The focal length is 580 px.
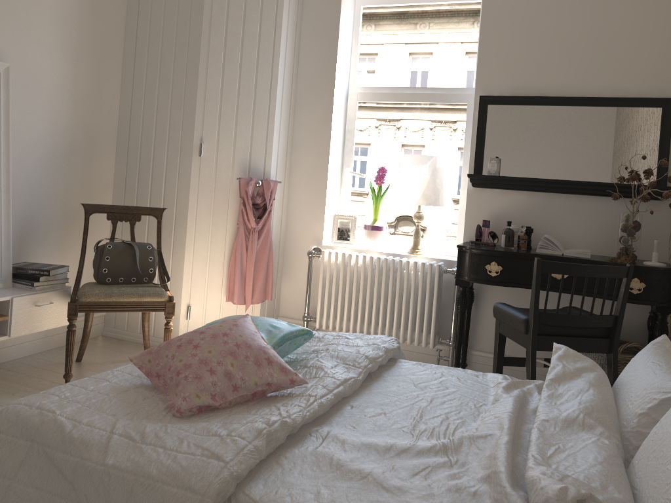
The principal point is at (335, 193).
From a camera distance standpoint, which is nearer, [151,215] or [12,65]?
[12,65]

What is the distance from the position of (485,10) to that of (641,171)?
1332mm

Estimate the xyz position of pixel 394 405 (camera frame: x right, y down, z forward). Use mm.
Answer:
(170, 608, 1659)

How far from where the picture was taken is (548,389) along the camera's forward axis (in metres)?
1.70

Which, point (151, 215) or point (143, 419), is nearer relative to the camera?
point (143, 419)

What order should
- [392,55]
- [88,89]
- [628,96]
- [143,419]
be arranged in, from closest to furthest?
[143,419]
[628,96]
[88,89]
[392,55]

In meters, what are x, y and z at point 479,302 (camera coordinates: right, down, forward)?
(0.89, 0.68, 3.58)

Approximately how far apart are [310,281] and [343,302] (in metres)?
0.27

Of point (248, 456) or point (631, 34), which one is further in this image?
point (631, 34)

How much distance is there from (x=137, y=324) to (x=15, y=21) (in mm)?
1932

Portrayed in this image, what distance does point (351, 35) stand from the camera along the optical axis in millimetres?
4186

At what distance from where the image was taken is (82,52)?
11.5ft

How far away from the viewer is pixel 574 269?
2.47 metres

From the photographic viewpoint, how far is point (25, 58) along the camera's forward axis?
10.3 feet

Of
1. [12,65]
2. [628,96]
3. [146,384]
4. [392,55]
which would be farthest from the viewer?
[392,55]

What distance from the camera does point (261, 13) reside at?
3.76 metres

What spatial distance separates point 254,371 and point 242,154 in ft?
7.76

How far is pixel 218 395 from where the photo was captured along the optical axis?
1453mm

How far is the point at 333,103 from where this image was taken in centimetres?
397

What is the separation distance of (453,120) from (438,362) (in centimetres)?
159

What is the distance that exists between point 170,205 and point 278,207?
72 centimetres

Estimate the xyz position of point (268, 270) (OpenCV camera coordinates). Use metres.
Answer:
(-0.44, 0.51, 3.83)

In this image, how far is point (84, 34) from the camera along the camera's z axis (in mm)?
3520
